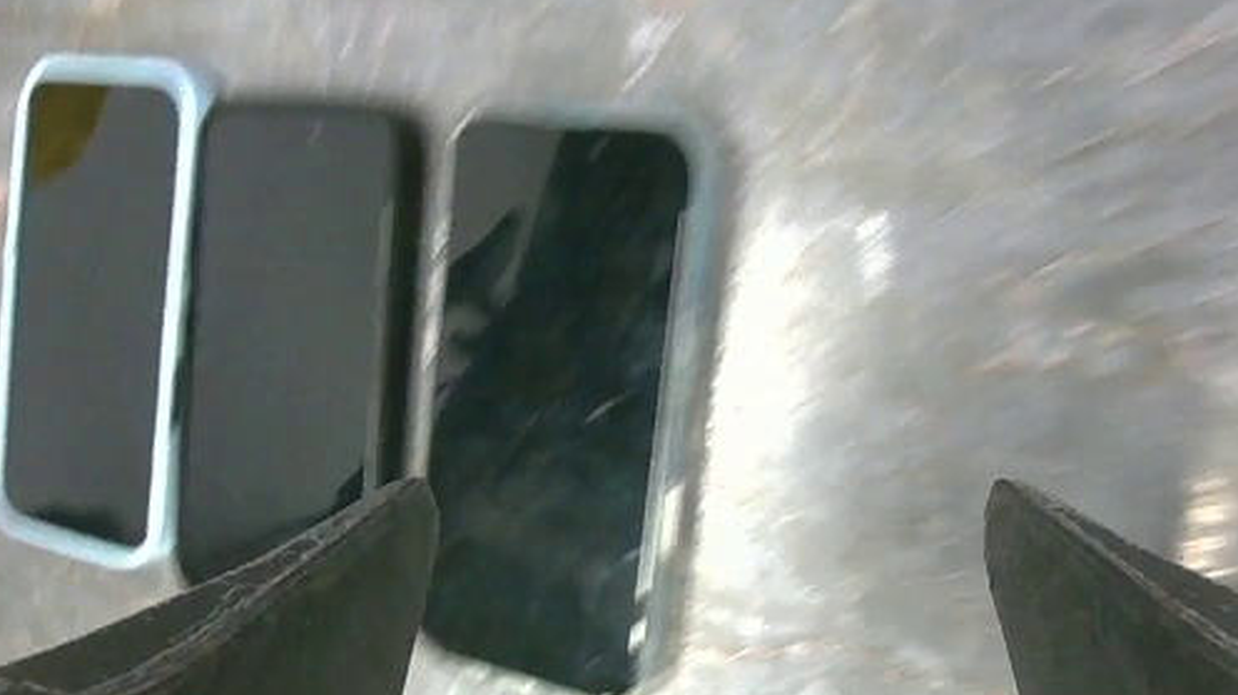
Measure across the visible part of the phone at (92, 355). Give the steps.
Physical span ≈ 15.6 cm
Edges: (75, 555), (118, 59)
Span in pixels = √((118 - 75)² + (555 - 59)²) = 498 px
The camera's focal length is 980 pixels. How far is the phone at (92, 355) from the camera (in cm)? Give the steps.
Distance = focal length × physical span / span in pixels = 980 × 15.6 / 498 = 30.7 cm
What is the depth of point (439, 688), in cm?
27.3
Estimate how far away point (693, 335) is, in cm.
23.9
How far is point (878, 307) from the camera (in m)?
0.228
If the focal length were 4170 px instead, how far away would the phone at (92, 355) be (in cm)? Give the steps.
Distance = focal length × physical span / span in pixels = 4170 × 15.6 / 498 = 130.6 cm
